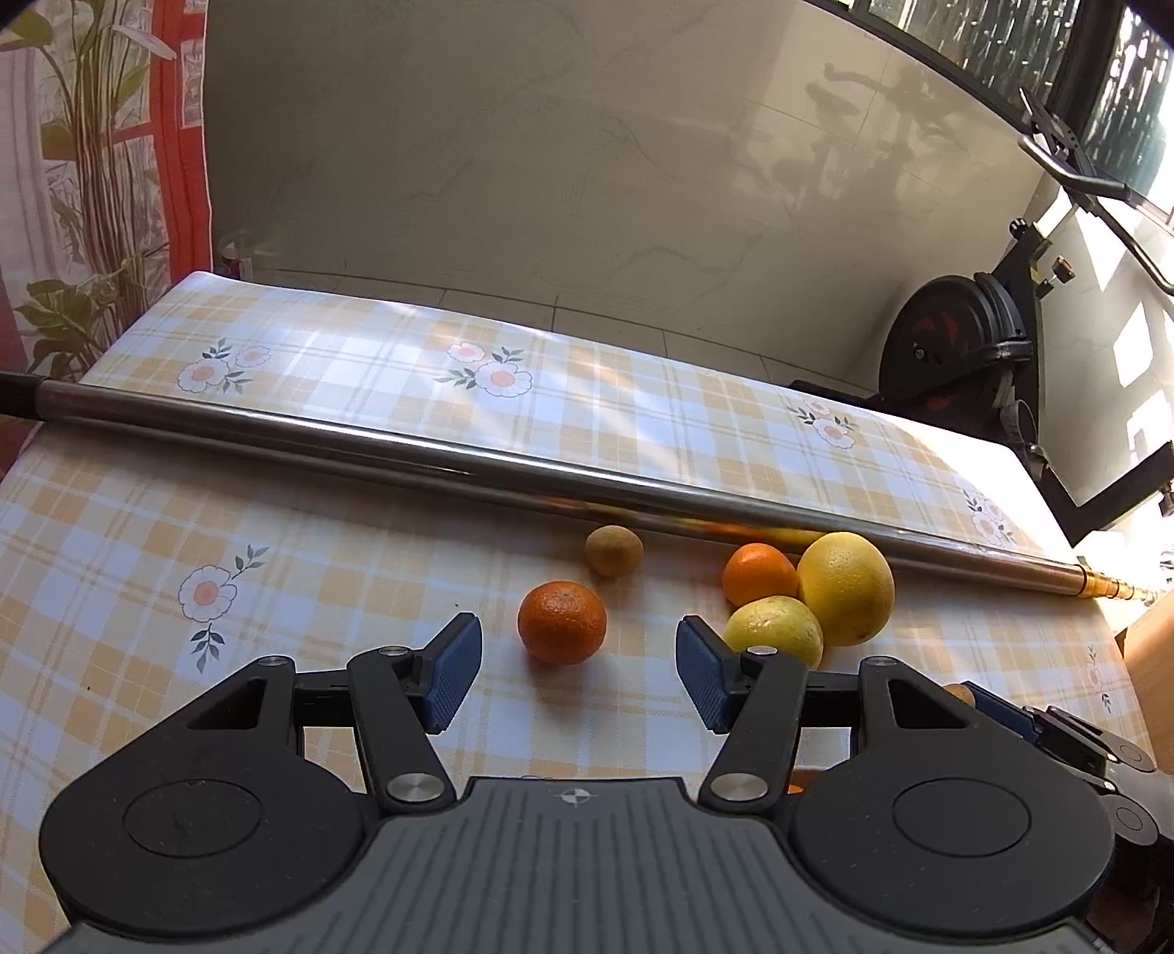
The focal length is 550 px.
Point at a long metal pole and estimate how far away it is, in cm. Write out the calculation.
Location: (430, 465)
Edges: (571, 515), (580, 465)
Apparent size = √((580 - 571)² + (515 - 465)²) = 51 px
True size ≈ 2.6 cm
Distance from the camera = focal length · true size / apparent size = 550 · 2.6 / 51 = 28.0 cm
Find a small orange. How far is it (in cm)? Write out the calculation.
Location: (560, 617)
Edges: (517, 623), (606, 623)
Apparent size = 606 - 517 = 89 px
True size ≈ 3.7 cm
Distance from the camera = focal length · true size / apparent size = 550 · 3.7 / 89 = 22.9 cm
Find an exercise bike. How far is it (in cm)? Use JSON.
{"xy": [960, 359], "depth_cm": 98.0}
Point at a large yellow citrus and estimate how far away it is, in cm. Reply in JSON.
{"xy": [845, 577], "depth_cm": 24.7}
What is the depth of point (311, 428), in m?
0.262
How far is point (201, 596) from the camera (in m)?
0.212
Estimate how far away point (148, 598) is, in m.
0.202
